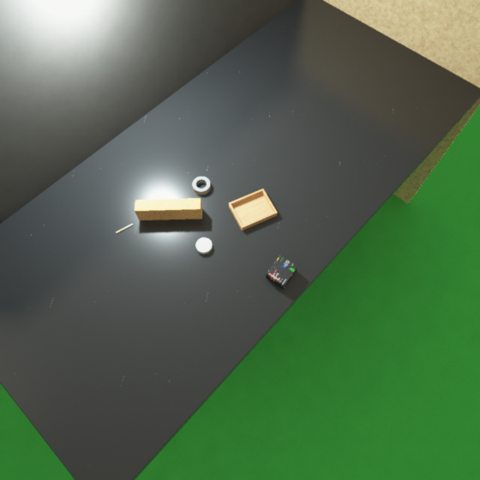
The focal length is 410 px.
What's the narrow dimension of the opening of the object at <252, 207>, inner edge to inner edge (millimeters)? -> Around 79 mm.
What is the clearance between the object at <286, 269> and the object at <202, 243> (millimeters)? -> Around 169 mm.
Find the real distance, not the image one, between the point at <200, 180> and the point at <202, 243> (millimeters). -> Around 206 mm.
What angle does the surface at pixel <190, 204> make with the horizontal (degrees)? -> Around 1°.
